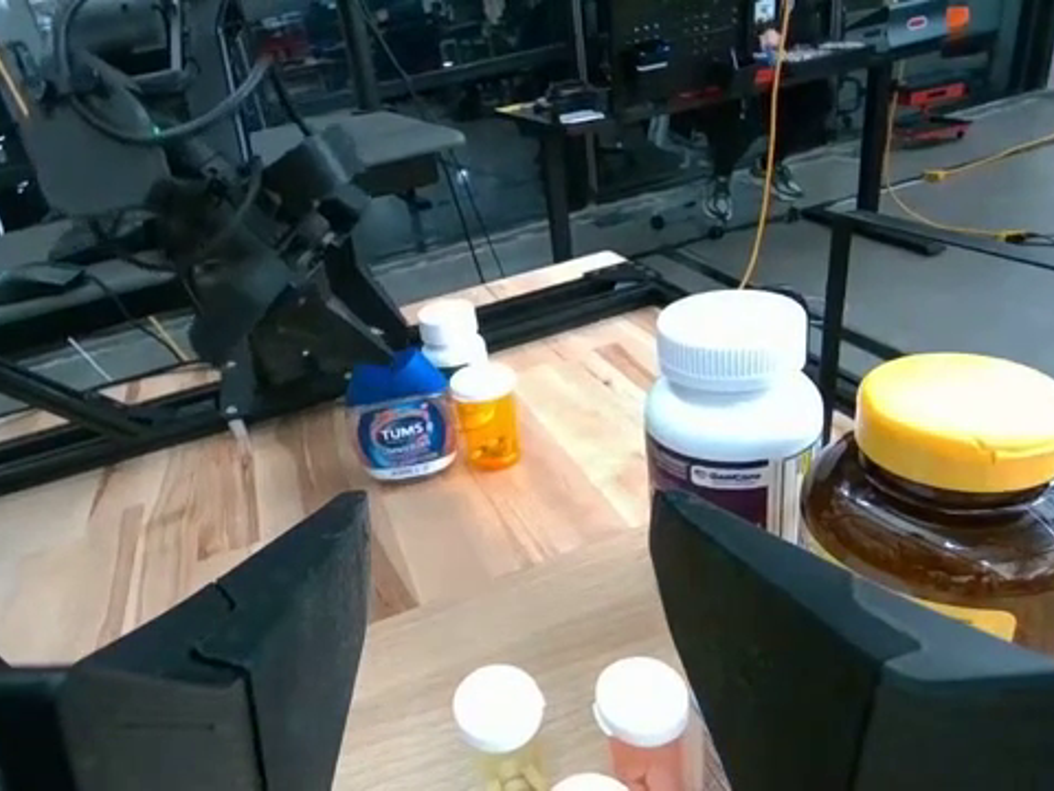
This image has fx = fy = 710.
which way does the white bottle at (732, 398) need to move to get to the translucent orange pill vial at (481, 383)? left or right? Answer: left
For the translucent orange pill vial, the stationary target, which direction must the white cap at (732, 332) be moved horizontally in the image? Answer: left
In terms of distance from the camera, is the white cap at (732, 332) closer or farther than the translucent orange pill vial? Answer: closer
